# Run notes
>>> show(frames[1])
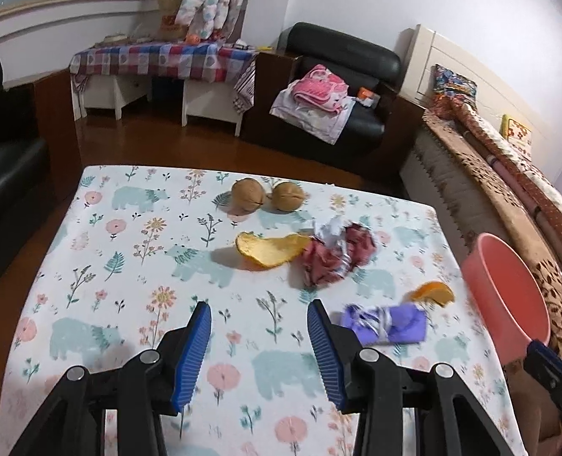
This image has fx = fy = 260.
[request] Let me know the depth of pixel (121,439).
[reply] about 4 cm
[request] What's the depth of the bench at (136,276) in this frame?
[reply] about 20 cm
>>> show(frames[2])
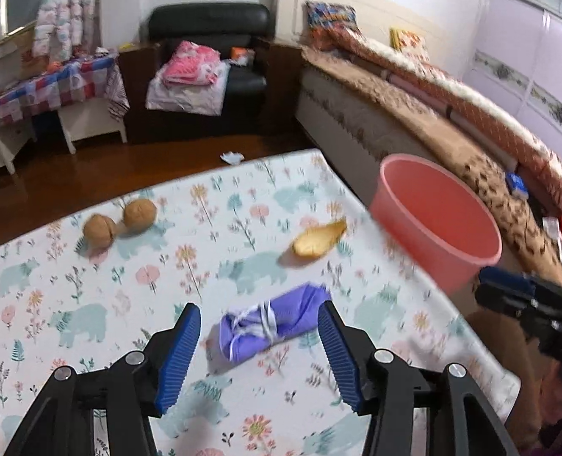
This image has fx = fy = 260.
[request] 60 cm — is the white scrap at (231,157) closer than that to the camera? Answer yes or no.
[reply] no
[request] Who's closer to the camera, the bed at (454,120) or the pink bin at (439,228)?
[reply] the pink bin
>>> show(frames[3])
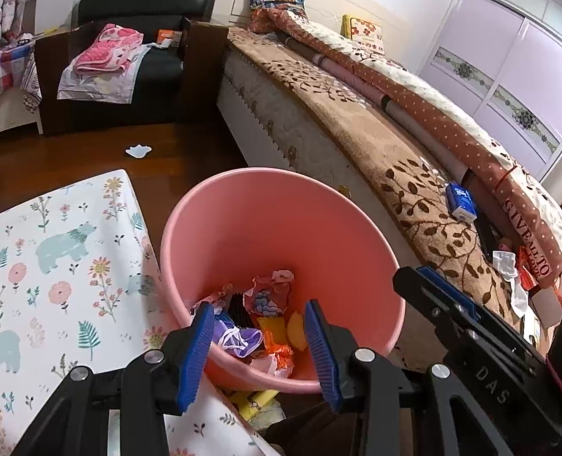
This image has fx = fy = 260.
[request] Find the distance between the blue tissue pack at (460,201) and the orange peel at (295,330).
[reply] about 37 cm
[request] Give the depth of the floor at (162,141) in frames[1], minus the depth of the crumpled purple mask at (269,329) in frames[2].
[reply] 114 cm
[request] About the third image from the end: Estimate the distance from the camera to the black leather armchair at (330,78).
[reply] about 132 cm
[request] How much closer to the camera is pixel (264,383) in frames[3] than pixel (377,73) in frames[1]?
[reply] 133 cm
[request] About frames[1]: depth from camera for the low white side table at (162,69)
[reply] about 117 cm
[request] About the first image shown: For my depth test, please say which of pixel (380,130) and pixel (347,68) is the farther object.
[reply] pixel (347,68)
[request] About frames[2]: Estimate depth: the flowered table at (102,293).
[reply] about 19 cm
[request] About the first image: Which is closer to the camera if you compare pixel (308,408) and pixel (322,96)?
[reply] pixel (308,408)
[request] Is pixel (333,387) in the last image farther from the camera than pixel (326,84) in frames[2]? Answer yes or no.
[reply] no
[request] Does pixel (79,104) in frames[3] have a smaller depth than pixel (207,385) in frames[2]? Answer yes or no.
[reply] no
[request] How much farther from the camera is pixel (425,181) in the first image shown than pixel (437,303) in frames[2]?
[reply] 87 cm
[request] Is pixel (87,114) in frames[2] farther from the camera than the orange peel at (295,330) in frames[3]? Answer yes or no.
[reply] yes
